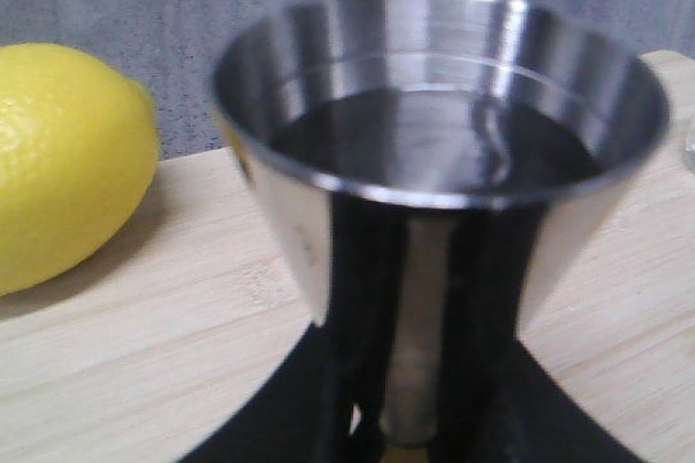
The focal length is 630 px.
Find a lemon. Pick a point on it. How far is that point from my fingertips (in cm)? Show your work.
Where the fingertips would meet: at (408, 336), depth ≈ 11.6 cm
Lemon: at (64, 164), depth ≈ 17.5 cm
Ahead = object depth − fingertip depth = 17.5 − 11.6 = 5.9 cm
Right of the fingertips ≈ -9.5 cm
Down from the fingertips ≈ -3.1 cm
Distance = √(ahead² + right² + down²) = √(5.9² + (-9.5)² + (-3.1)²) = 11.6 cm
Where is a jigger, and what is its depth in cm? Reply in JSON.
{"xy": [435, 170], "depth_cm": 9.3}
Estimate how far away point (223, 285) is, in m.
0.20
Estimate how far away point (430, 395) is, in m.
0.08
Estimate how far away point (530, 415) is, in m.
0.08
